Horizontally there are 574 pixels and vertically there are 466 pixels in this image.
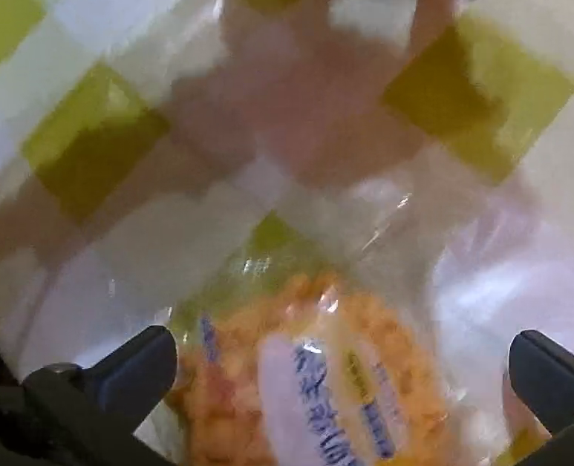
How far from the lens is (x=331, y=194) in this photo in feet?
0.609

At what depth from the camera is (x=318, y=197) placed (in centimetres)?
18.6

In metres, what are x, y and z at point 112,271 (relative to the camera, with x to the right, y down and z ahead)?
(-0.064, 0.015, 0.197)

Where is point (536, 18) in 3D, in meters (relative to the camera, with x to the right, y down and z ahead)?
(0.096, -0.084, 0.189)

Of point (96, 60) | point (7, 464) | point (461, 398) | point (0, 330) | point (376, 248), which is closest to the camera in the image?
point (7, 464)

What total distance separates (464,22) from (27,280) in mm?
200

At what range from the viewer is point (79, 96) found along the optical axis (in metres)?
0.224

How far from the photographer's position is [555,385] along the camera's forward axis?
0.099 meters

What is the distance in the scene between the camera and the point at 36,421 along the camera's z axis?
0.081 metres

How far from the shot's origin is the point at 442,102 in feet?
0.612

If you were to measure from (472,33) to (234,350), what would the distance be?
0.146 m

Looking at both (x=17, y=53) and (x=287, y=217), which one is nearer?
(x=287, y=217)

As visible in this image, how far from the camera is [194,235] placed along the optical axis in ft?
0.633

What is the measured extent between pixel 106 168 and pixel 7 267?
0.197ft

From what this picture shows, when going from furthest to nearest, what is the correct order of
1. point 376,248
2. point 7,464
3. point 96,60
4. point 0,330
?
point 96,60 → point 0,330 → point 376,248 → point 7,464

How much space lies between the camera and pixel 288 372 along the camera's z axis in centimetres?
12.4

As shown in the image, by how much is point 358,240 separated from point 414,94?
5.8 centimetres

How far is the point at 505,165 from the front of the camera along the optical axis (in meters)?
0.175

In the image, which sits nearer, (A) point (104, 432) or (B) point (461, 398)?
(A) point (104, 432)

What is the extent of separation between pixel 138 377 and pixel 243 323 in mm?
37

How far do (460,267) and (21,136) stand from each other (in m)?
0.191

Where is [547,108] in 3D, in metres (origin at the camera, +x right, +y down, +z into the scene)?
(0.092, -0.044, 0.177)

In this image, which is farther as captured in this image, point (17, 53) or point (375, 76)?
point (17, 53)
